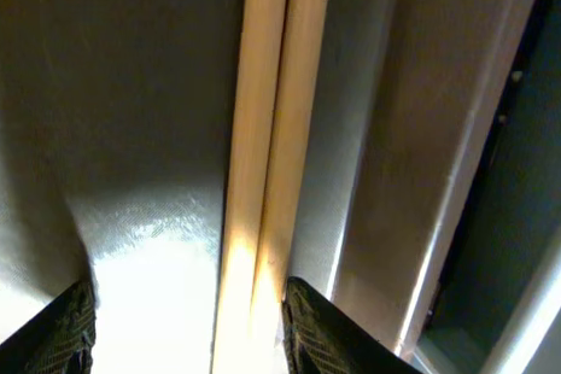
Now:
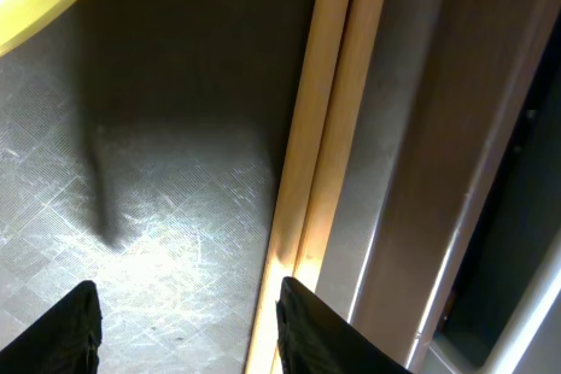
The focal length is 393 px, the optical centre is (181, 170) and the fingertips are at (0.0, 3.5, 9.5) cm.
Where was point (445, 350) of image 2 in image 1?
[431, 357]
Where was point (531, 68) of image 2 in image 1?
[520, 21]
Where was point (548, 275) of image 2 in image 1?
[557, 262]
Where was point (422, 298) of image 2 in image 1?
[404, 298]
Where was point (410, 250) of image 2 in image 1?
[386, 244]
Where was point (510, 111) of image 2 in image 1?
[497, 75]
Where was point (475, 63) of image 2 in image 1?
[451, 14]
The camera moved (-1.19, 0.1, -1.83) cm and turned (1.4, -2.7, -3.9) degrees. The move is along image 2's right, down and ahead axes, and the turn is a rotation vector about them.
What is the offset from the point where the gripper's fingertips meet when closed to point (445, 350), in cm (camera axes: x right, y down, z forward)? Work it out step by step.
In image 1: (431, 357)
Lens distortion: small
With the camera's turn undone = (431, 357) rotated by (-1.4, 2.7, 3.9) degrees = (447, 393)
Parallax in y = 393 - 350 = 43 px
Pixels from centre = 393 - 170 = 223 px
Depth = (focal length · move down - pixels from centre · move ahead) / parallax = (393 · 0.1 - 223 · (-1.83)) / 43 = (39.3 - (-408.09)) / 43 = 447.39 / 43 = 10.4 cm
Right of the camera = (x - centre x) · depth / focal length = (445 - 181) · 10.4 / 393 = 7.0 cm
Down from the camera = (y - centre y) · depth / focal length = (350 - 170) · 10.4 / 393 = 4.8 cm
From the fingertips = (right, down, depth) - fingertips = (7.0, 4.8, 10.4) - (0.0, 3.5, 9.5) = (7.0, 1.3, 0.9) cm
Between the fingers? no
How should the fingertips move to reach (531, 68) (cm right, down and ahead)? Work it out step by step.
In image 1: (520, 21)
Lens distortion: small
With the camera's turn undone = (520, 21) rotated by (-1.4, 2.7, 3.9) degrees = (560, 50)
Parallax in x = 560 - 531 = 29 px
Pixels from centre = 560 - 181 = 379 px
Depth = (focal length · move right - pixels from centre · move ahead) / parallax = (393 · (-1.19) - 379 · (-1.83)) / 29 = (-467.67 - (-693.57)) / 29 = 225.9 / 29 = 7.8 cm
Right of the camera = (x - centre x) · depth / focal length = (531 - 181) · 7.8 / 393 = 6.9 cm
Down from the camera = (y - centre y) · depth / focal length = (68 - 170) · 7.8 / 393 = -2.0 cm
From the fingertips = (right, down, depth) - fingertips = (6.9, -2.0, 7.8) - (0.0, 3.5, 9.5) = (6.9, -5.5, -1.7) cm
Between the fingers? no
